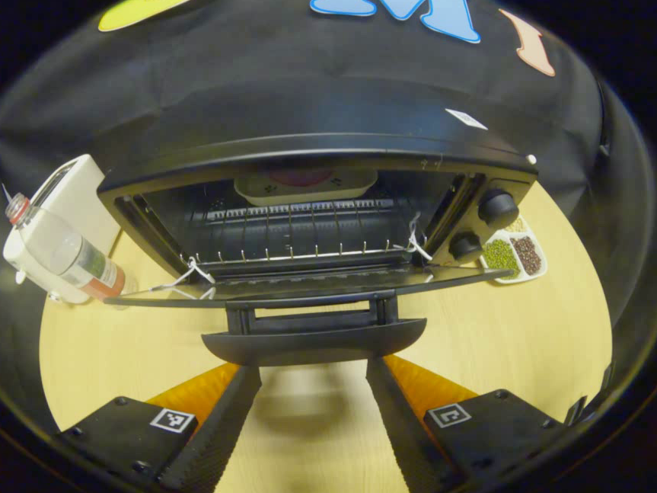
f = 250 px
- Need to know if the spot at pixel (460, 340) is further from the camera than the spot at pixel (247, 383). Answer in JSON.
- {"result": true}
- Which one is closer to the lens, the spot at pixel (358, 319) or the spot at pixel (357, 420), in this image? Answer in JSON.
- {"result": "spot at pixel (358, 319)"}
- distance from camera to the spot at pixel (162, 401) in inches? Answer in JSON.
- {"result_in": 2.6}
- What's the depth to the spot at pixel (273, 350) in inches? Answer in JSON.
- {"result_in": 3.7}
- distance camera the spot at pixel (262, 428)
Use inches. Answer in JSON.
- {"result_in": 6.2}
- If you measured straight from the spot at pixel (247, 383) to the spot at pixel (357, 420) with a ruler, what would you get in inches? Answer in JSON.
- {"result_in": 5.3}
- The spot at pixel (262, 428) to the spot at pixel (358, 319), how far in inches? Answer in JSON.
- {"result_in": 7.0}
